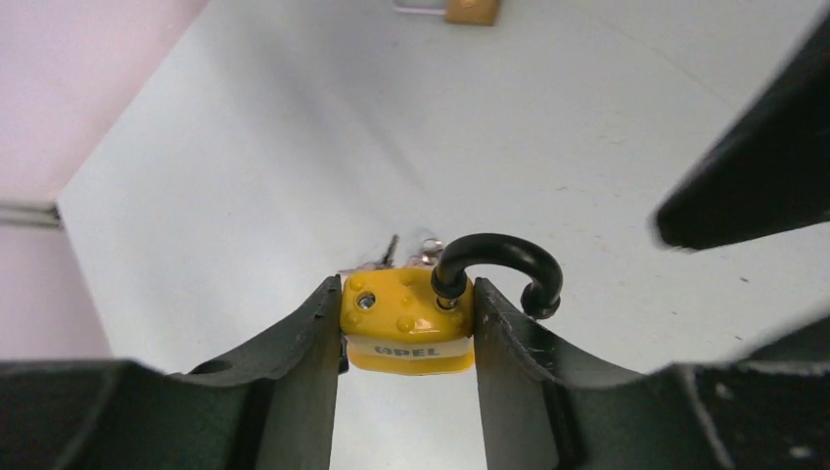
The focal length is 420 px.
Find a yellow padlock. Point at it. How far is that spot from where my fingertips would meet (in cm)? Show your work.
Where the fingertips would meet: at (413, 289), depth ≈ 14.9 cm
Yellow padlock: at (407, 335), depth ≈ 13.3 cm
Forward = object depth - fingertip depth = 13.3 - 14.9 = -1.6 cm
Right of the fingertips ≈ -0.2 cm
Down from the fingertips ≈ 1.2 cm
Straight-line distance = sqrt(forward^2 + right^2 + down^2) = sqrt((-1.6)^2 + (-0.2)^2 + 1.2^2) = 2.0 cm
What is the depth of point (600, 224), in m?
0.318
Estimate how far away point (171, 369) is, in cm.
49.3
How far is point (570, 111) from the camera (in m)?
0.333
